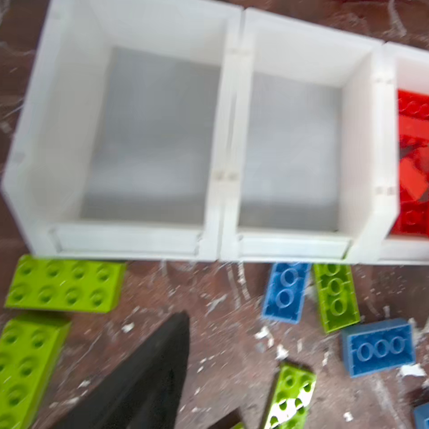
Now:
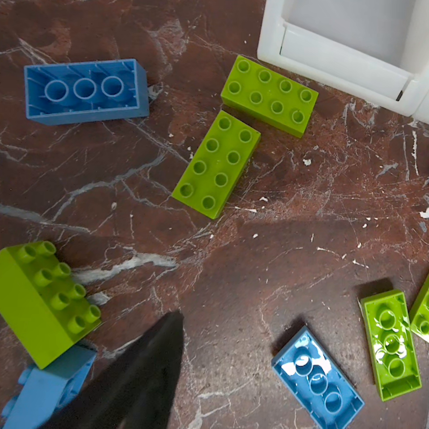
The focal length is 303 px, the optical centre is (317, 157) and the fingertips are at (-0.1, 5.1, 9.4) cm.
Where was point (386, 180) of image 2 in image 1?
[217, 315]
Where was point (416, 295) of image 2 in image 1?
[264, 417]
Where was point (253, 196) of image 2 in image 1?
[72, 384]
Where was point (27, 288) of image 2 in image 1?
out of view
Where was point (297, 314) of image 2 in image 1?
out of view
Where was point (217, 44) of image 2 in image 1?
[7, 239]
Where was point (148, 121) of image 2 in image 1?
out of view
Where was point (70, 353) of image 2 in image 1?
out of view
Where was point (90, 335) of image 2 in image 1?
out of view
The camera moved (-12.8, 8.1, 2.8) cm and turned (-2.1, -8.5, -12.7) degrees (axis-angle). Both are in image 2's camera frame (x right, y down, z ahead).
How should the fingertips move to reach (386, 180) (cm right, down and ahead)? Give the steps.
Match in image 1: (217, 315)
Lens distortion: small
Without the rotation = (217, 315) rotated by (2.1, 8.5, 12.7) degrees = (237, 275)
Parallax in x = 237 - 386 = -149 px
Pixels from centre = 237 - 317 = -80 px
Depth = (focal length * move right - pixels from centre * move ahead) / parallax = (303 * (-12.8) - (-80) * 2.8) / (-149) = (-3878.4 - (-224)) / (-149) = -3654.4 / (-149) = 24.5 cm
Right of the camera = (x - centre x) * depth / focal length = (386 - 317) * 24.5 / 303 = 5.6 cm
Down from the camera = (y - centre y) * depth / focal length = (180 - 157) * 24.5 / 303 = 1.9 cm
From the fingertips = (right, down, depth) - fingertips = (5.6, 1.9, 24.5) - (-0.1, 5.1, 9.4) = (5.7, -3.2, 15.1) cm
Between the fingers? no
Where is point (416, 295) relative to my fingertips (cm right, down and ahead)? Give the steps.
Match in image 1: (264, 417)
Lens distortion: small
Without the rotation = (264, 417) rotated by (2.1, 8.5, 12.7) degrees = (259, 380)
Parallax in x = 259 - 416 = -157 px
Pixels from centre = 259 - 317 = -58 px
Depth = (focal length * move right - pixels from centre * move ahead) / parallax = (303 * (-12.8) - (-58) * 2.8) / (-157) = (-3878.4 - (-162.4)) / (-157) = -3716 / (-157) = 23.7 cm
Right of the camera ≈ 7.8 cm
Down from the camera ≈ 10.0 cm
From the fingertips = (right, down, depth) - fingertips = (7.8, 10.0, 23.7) - (-0.1, 5.1, 9.4) = (7.9, 4.9, 14.3) cm
Between the fingers? no
